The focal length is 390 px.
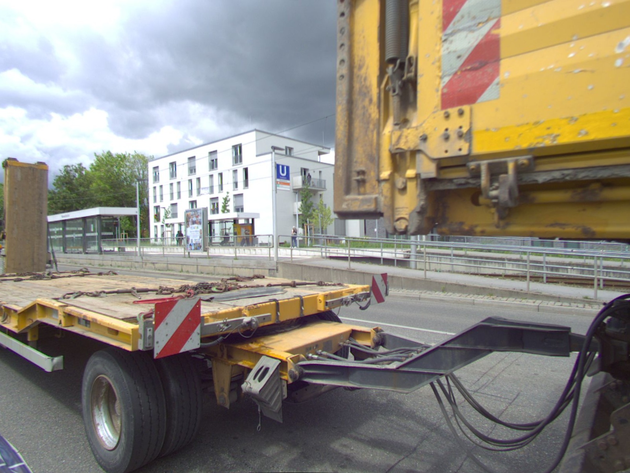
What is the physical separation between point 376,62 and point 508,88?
0.39m

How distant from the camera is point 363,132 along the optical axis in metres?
1.23

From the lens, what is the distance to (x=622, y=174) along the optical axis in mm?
25501

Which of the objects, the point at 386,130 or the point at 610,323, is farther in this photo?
the point at 610,323

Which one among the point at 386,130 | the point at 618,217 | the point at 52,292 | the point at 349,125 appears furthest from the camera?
the point at 618,217

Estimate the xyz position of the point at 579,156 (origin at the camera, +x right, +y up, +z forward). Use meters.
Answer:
(17.44, 5.16, 26.84)

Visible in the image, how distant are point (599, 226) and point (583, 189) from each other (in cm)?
247

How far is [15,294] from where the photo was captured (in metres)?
4.58

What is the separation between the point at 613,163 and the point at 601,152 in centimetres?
99

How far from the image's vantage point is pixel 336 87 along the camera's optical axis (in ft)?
3.93

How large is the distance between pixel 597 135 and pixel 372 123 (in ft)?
126

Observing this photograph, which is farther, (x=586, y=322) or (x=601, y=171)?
(x=601, y=171)

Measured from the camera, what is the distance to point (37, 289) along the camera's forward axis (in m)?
5.27

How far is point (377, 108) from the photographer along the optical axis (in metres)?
1.20

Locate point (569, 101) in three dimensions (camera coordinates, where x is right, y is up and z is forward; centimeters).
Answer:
(179, 92, 286)

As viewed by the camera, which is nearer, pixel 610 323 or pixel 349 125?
pixel 349 125

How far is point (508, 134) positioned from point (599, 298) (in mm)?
9209

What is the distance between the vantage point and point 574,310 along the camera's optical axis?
8002 millimetres

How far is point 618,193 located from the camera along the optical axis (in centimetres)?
2565

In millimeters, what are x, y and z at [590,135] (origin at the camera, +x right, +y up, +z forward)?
(18018, 6451, 26669)

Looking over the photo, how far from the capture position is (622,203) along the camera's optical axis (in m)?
25.6

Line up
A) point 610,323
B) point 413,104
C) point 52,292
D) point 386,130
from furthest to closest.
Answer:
point 610,323 → point 52,292 → point 386,130 → point 413,104

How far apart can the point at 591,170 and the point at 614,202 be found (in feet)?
7.71
